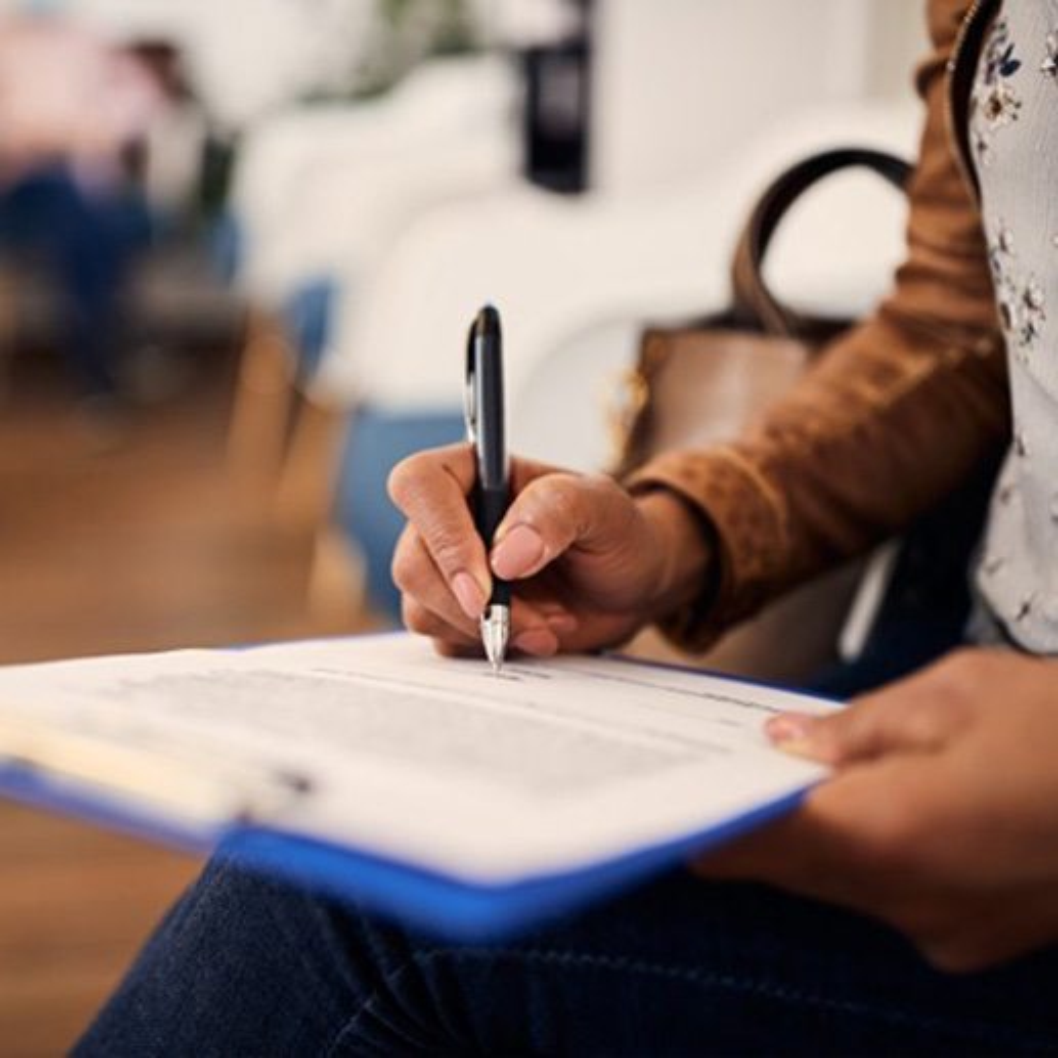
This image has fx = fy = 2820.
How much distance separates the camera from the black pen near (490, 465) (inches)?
Around 42 in
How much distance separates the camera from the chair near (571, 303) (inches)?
Around 90 in
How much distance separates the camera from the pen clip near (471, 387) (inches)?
Around 43 in
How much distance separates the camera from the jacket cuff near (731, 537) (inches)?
Around 46 in
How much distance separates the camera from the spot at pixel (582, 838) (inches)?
Around 31 in
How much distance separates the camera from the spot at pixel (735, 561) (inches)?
Around 46 in
